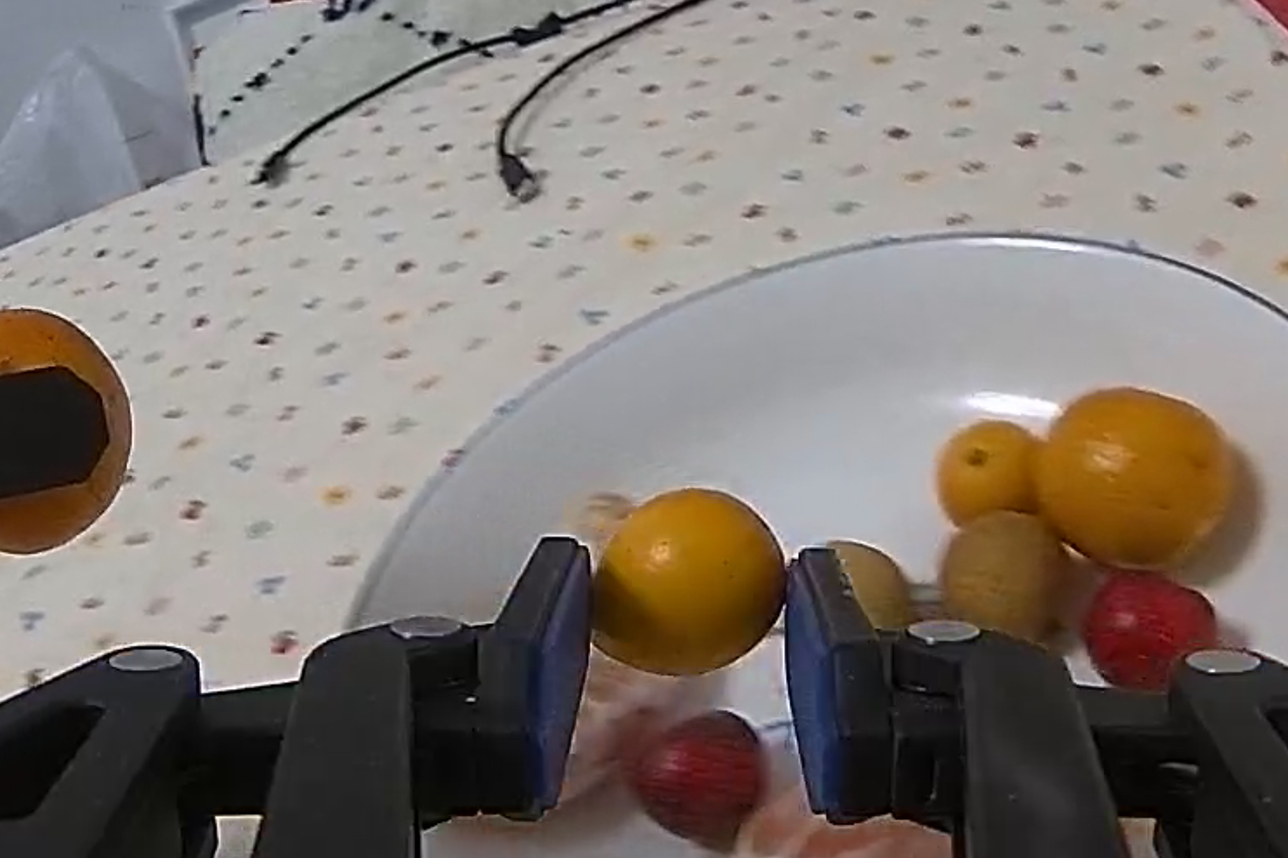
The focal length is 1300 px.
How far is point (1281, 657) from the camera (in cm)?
20.5
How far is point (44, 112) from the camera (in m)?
1.568
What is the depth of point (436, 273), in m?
0.436
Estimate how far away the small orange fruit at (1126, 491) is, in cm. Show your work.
Physical size ~ 3.3 cm
Endpoints: (1093, 557), (1174, 396)
Size in the image = sqrt((1174 - 1093)**2 + (557 - 396)**2) = 180 px
Depth = focal length * physical size / size in the image = 1300 * 3.3 / 180 = 23.8 cm
